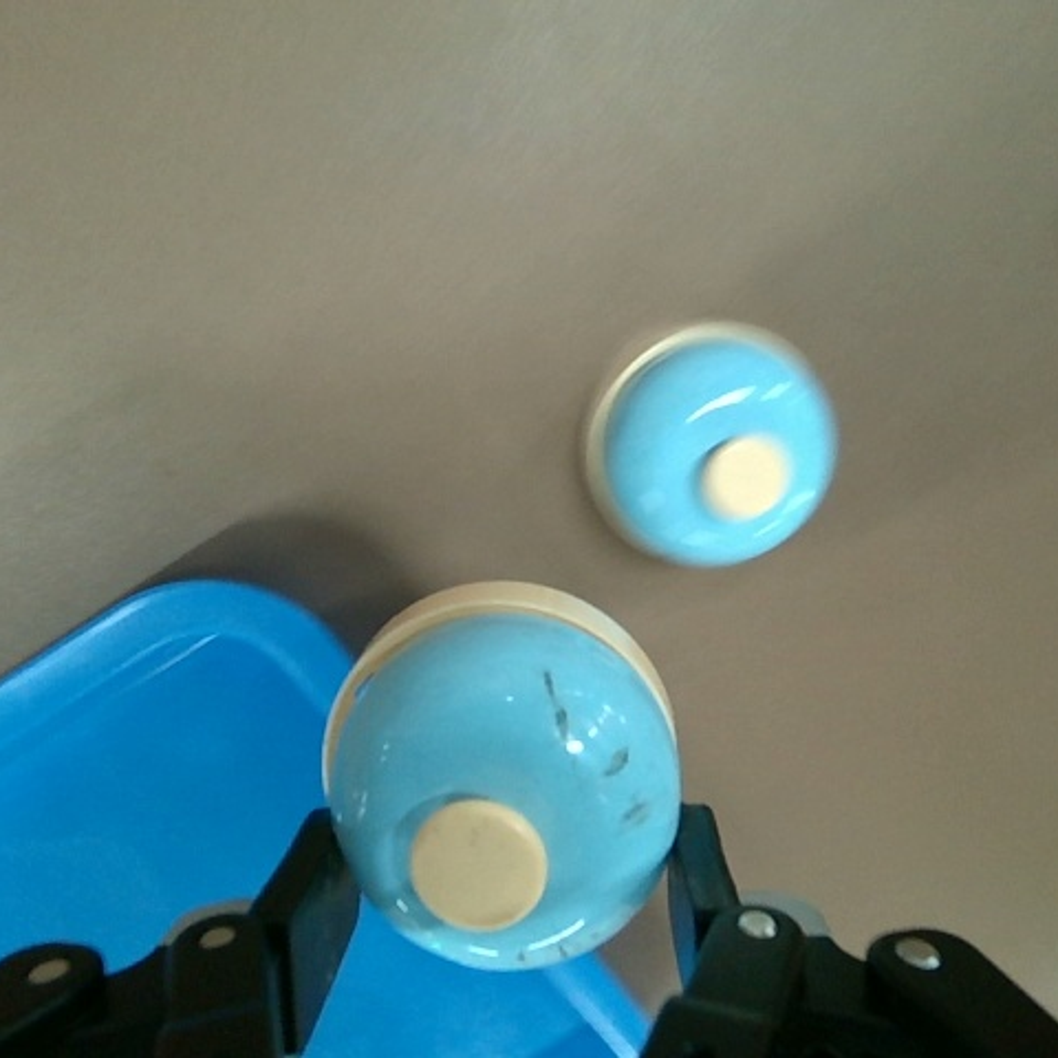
The width across the cream button seen at (479, 865) works out to 19 millimetres.
From where the picture was taken, the blue tray is about 245 millimetres away.
Along the camera's viewing axis, the cream button seen at (479, 865) is 119 millimetres out.
